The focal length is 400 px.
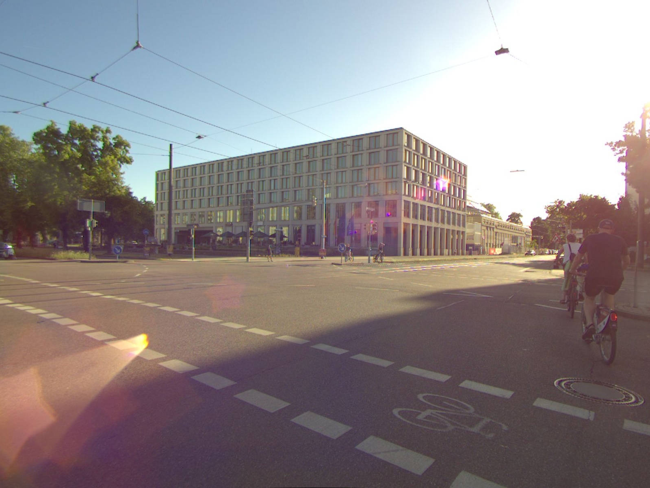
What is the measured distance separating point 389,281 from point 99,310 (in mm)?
9710

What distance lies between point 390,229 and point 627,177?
51.7 metres

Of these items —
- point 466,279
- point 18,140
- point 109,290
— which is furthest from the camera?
point 18,140

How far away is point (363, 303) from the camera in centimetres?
926

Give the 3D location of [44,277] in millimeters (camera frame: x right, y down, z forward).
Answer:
(-9874, 1118, 13949)

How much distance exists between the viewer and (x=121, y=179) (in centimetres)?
4654

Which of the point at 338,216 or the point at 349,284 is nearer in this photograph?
the point at 349,284

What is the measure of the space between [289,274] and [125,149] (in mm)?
48428

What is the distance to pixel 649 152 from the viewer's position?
2744 centimetres

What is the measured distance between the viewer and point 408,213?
255 ft

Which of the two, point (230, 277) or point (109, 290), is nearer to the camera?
point (109, 290)

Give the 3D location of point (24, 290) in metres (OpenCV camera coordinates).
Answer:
(-7.80, 1.17, 10.28)

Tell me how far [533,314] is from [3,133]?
293 feet

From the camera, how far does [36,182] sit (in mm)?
53020

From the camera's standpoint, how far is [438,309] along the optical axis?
8.84 meters

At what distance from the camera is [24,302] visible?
8.28 meters

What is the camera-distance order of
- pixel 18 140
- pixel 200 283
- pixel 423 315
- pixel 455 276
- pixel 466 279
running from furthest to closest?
pixel 18 140 > pixel 455 276 > pixel 466 279 > pixel 200 283 > pixel 423 315

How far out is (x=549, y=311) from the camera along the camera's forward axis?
8881 millimetres

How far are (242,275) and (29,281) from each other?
23.2 feet

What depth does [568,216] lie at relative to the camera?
55946mm

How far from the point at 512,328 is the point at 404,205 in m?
70.7

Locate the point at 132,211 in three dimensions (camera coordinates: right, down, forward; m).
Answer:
(-22.74, -3.66, 47.06)

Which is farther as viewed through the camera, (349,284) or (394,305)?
(349,284)
